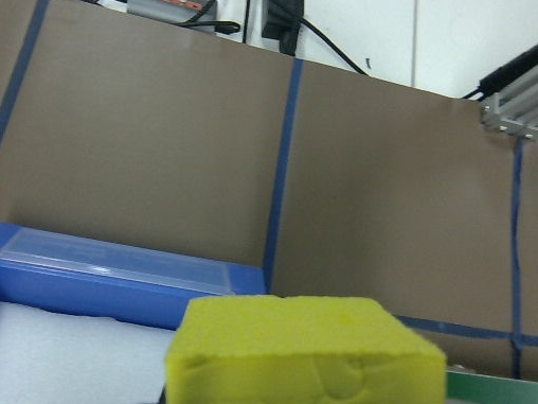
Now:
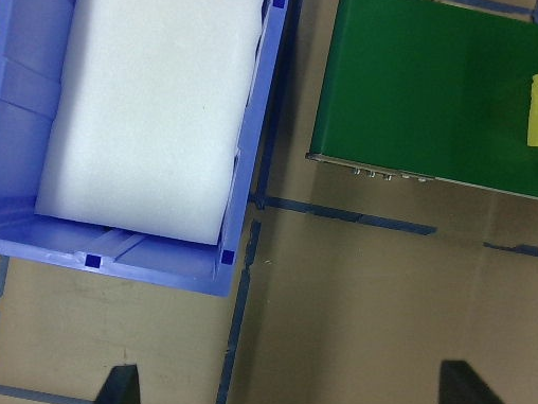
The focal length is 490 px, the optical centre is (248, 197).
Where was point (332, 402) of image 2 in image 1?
out of view
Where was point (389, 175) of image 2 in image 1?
out of view
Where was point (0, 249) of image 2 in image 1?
out of view
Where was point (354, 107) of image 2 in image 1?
out of view
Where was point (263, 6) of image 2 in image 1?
hidden
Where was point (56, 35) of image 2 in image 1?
out of view
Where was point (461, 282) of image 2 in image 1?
out of view
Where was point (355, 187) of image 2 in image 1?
out of view
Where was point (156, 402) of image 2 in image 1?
out of view
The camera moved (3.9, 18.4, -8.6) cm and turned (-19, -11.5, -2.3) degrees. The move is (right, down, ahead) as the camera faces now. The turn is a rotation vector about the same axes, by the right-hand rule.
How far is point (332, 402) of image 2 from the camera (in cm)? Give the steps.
Match in image 1: out of view, so can't triangulate
Depth ≈ 50.8 cm
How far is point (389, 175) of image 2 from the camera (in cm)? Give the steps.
Match in image 1: out of view, so can't triangulate
Depth ≈ 43.4 cm
